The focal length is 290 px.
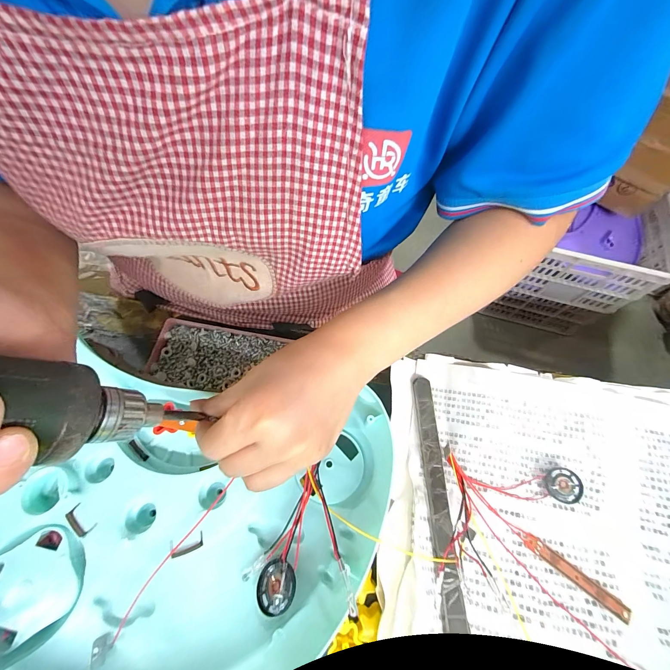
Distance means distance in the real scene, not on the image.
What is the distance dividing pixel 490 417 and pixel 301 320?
0.21 metres

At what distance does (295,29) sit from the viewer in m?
0.11

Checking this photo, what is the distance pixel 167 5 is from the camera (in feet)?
0.32

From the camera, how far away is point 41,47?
10.5cm

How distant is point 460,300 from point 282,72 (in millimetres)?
167

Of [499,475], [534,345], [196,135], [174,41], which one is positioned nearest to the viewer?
[174,41]

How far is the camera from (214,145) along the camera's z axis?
0.449ft

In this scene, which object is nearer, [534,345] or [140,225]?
[140,225]

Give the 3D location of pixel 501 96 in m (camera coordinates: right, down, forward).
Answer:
(0.083, -0.119, 0.144)

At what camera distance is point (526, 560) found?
0.767 ft

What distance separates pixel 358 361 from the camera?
192mm

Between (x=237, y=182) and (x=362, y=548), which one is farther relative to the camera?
(x=362, y=548)

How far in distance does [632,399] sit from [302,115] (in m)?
0.38

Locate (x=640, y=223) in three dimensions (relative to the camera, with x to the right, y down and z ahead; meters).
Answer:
(0.958, -0.350, 0.912)

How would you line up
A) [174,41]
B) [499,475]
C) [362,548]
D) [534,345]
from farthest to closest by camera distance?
[534,345], [499,475], [362,548], [174,41]

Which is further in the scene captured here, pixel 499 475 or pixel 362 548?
pixel 499 475

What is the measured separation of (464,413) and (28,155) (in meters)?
0.35

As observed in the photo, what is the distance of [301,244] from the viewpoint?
17.6 cm

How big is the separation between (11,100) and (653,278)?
1218 millimetres

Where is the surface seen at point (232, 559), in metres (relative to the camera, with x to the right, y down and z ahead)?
(-0.071, 0.156, 0.202)

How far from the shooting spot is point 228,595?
192 millimetres

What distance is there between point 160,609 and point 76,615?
52 millimetres

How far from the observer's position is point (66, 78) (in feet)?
0.38
